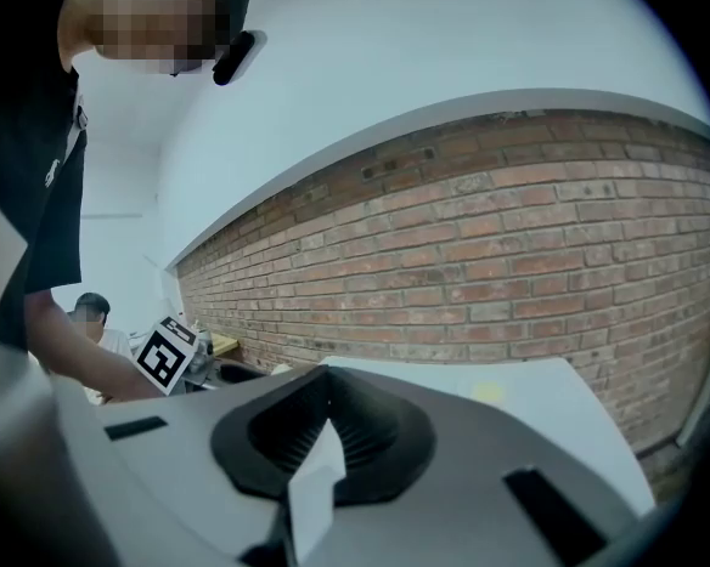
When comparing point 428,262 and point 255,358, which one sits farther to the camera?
point 255,358

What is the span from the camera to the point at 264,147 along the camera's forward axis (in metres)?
0.509

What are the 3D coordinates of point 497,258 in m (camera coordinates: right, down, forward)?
(0.388, -0.065, 0.432)

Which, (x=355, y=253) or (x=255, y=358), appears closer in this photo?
(x=355, y=253)

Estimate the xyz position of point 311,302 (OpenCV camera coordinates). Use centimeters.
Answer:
(-16.9, 7.7, 70.7)

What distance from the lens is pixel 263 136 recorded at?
1.645 feet

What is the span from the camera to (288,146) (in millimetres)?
471

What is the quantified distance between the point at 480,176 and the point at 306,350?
879 millimetres

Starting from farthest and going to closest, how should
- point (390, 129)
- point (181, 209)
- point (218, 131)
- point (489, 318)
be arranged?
point (181, 209) → point (218, 131) → point (489, 318) → point (390, 129)

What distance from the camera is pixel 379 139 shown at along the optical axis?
426mm

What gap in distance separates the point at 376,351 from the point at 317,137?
704 millimetres

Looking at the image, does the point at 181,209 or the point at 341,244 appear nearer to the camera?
the point at 341,244

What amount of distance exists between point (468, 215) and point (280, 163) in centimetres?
58.9

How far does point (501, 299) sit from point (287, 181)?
77.0cm

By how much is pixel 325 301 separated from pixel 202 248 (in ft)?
3.688

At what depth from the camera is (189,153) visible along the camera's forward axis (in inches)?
29.24

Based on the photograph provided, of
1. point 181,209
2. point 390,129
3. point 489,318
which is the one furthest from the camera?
point 181,209

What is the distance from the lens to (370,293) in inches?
23.63

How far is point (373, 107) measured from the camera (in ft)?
1.169

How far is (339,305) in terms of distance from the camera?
0.656 metres

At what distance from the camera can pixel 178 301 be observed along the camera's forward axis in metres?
1.501

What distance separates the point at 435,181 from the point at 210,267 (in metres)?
1.369

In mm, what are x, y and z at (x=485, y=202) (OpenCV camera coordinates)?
(359, -216, 421)
